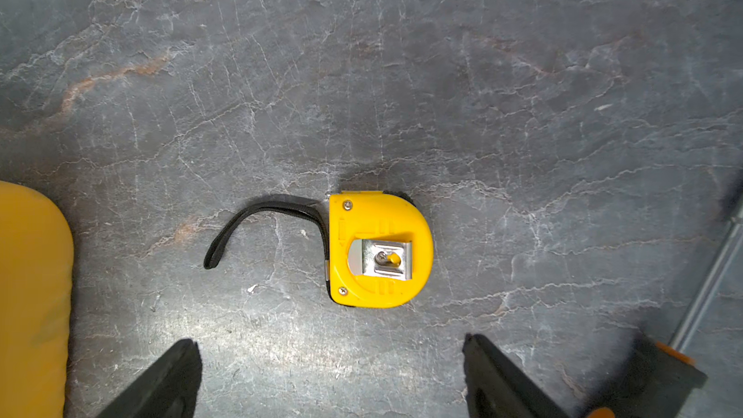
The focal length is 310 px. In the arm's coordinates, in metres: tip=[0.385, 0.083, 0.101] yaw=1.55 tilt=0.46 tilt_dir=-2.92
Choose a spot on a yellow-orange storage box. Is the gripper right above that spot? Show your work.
Yellow-orange storage box: at (14, 279)
Where the gripper would land: (346, 289)
Offset right in the picture ~ -0.175 m
Offset up in the picture ~ 0.003 m
Picture right, in the arm's axes = (cos(yaw), sin(yaw)) = (cos(1.55), sin(1.55)) = (0.021, 1.000)
Picture up, in the arm's axes = (-sin(yaw), cos(yaw)) = (-1.000, 0.021)
Move = offset right * picture right + offset up * picture up = -0.175 * (0.021, 1.000) + 0.003 * (-1.000, 0.021) = (-0.007, -0.175) m
Goal = tip + move = (0.385, 0.083) + (-0.007, -0.175) = (0.378, -0.092) m
Distance to move = sqrt((-0.007)**2 + (-0.175)**2) = 0.175 m
Lined up (within 0.02 m)? 0.175 >= 0.02, so no
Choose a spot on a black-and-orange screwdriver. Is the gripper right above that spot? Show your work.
Black-and-orange screwdriver: at (656, 379)
Where the gripper would land: (346, 289)
Offset right in the picture ~ 0.154 m
Offset up in the picture ~ -0.037 m
Picture right, in the arm's axes = (cos(yaw), sin(yaw)) = (cos(1.55), sin(1.55)) = (0.021, 1.000)
Picture up, in the arm's axes = (-sin(yaw), cos(yaw)) = (-1.000, 0.021)
Move = offset right * picture right + offset up * picture up = 0.154 * (0.021, 1.000) + (-0.037) * (-1.000, 0.021) = (0.040, 0.153) m
Goal = tip + move = (0.385, 0.083) + (0.040, 0.153) = (0.425, 0.236) m
Distance to move = sqrt(0.040**2 + 0.153**2) = 0.158 m
Lined up (within 0.02 m)? 0.158 >= 0.02, so no
